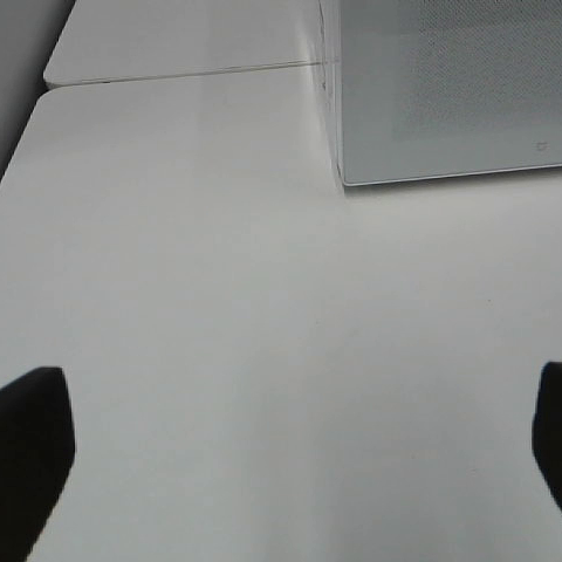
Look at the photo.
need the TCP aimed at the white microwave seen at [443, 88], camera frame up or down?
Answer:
Up.
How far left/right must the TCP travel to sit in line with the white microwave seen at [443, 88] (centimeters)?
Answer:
Right: 11.0 cm.
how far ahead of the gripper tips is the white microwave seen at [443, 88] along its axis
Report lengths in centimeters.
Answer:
35.3 cm.
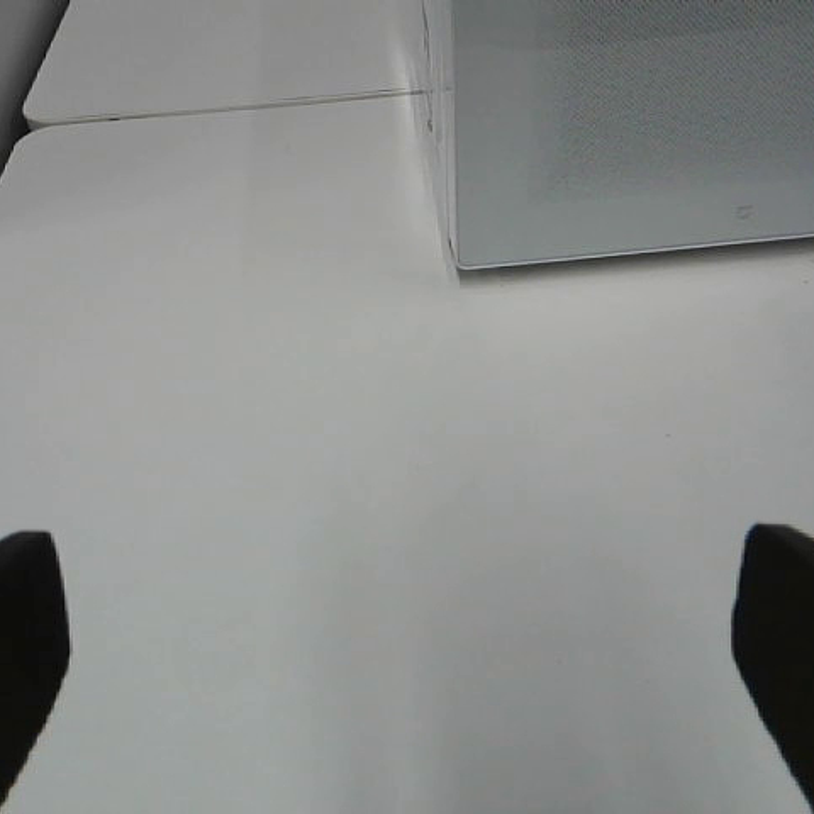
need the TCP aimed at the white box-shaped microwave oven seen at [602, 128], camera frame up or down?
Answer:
Up.
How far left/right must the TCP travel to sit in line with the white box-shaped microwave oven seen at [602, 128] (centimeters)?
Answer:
Right: 11.0 cm.
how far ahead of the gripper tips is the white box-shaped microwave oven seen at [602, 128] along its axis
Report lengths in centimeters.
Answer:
35.4 cm.
